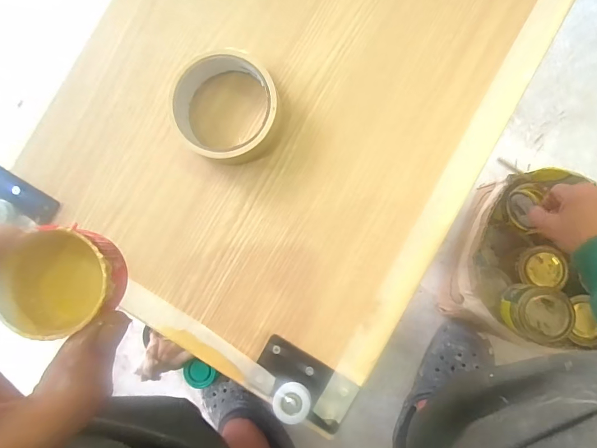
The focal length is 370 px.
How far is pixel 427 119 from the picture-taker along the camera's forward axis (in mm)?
302

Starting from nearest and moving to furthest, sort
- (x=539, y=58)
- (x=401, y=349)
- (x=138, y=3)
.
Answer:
(x=539, y=58)
(x=138, y=3)
(x=401, y=349)

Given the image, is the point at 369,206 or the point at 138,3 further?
the point at 138,3

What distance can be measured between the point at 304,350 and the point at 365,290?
0.071 meters

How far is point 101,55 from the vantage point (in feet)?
1.191

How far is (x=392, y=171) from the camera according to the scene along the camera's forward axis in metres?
0.302

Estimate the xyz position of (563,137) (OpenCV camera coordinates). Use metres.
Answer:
(0.475, -0.154, 0.619)

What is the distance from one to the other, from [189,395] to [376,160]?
0.551 m

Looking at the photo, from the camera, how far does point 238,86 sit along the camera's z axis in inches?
13.08

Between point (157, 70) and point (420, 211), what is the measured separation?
270 millimetres

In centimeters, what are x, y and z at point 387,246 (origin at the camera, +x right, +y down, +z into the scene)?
(7.4, 1.9, 29.8)

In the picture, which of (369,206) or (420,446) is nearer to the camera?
(369,206)

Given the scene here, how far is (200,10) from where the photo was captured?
1.142ft

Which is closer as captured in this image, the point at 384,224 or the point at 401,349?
the point at 384,224

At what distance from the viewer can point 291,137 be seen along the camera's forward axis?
1.058ft

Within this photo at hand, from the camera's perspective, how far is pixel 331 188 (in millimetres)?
310

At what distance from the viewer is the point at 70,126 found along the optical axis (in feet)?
1.175

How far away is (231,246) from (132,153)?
0.413ft

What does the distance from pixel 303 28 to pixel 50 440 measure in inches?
13.00

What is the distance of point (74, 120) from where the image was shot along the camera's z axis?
14.07 inches

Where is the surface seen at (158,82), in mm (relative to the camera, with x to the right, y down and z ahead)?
(-126, -129, 345)

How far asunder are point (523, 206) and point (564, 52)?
1.161 feet

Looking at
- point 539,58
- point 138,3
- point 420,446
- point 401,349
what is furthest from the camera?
point 401,349
